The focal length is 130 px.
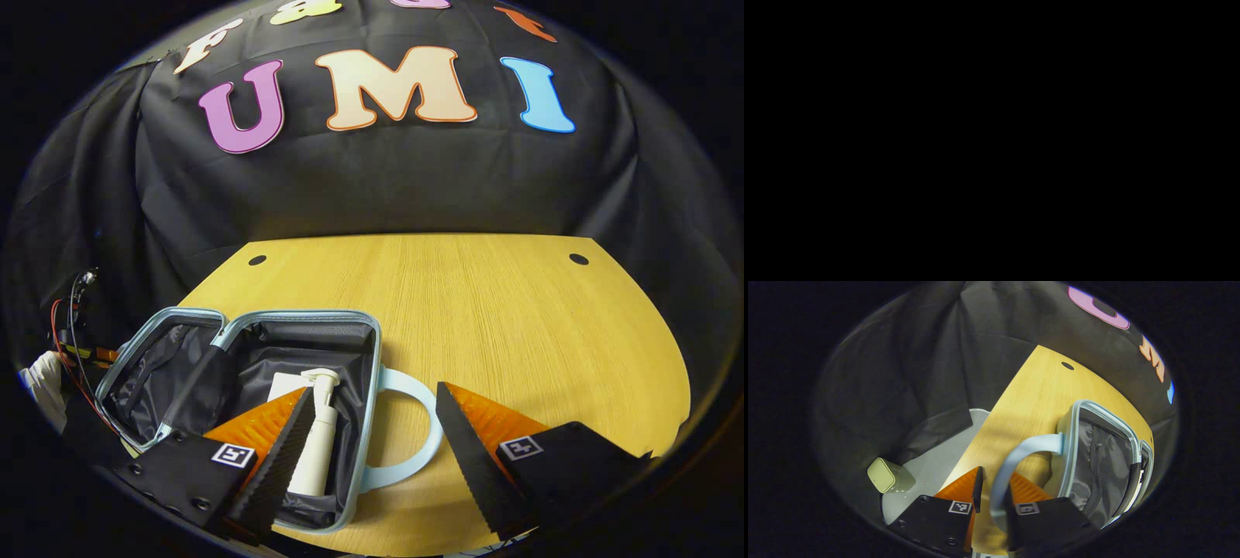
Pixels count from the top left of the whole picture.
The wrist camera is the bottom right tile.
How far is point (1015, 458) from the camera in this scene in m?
0.125

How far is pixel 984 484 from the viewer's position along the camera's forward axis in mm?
133

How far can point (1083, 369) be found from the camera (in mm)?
376

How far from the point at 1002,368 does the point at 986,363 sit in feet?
0.294

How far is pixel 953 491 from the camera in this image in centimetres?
8.4

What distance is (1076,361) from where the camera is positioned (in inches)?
15.66

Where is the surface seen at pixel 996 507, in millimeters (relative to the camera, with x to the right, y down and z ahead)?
(3, 95, 93)

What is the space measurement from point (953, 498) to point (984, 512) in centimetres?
7.1

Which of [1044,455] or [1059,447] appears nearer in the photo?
[1059,447]

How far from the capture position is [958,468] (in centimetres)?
14.0

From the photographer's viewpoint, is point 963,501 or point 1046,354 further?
point 1046,354

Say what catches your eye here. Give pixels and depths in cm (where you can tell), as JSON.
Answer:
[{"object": "pale green box", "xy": [888, 475]}, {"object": "grey floor", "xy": [932, 469], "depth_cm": 62.2}]

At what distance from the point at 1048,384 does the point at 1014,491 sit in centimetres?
26.5

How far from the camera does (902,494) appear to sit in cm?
47.6

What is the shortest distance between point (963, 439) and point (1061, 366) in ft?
2.242

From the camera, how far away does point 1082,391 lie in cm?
27.9

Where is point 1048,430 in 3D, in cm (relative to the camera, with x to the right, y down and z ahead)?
(9.1, 1.6, 18.9)

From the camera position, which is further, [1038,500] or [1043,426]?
[1043,426]
